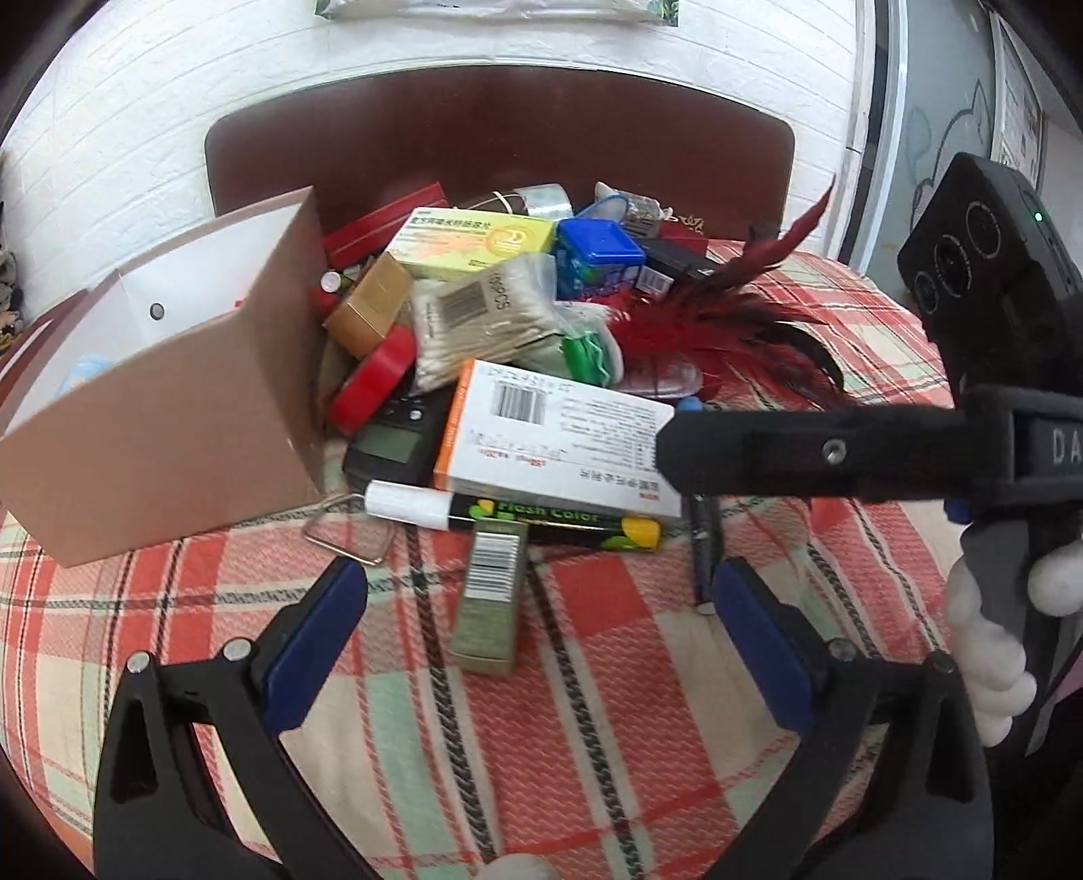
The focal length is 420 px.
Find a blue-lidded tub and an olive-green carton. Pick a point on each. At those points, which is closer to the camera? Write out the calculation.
Blue-lidded tub: pixel (599, 254), depth ≈ 26.9 cm
Olive-green carton: pixel (488, 595), depth ≈ 14.7 cm
Comparison: 14.7 < 26.9
Closer: olive-green carton
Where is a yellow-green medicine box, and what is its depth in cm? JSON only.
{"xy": [474, 241], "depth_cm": 27.0}
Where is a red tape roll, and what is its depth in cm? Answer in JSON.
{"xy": [376, 378], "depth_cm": 20.3}
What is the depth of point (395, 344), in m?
0.21
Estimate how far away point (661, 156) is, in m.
0.46
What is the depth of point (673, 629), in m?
0.16
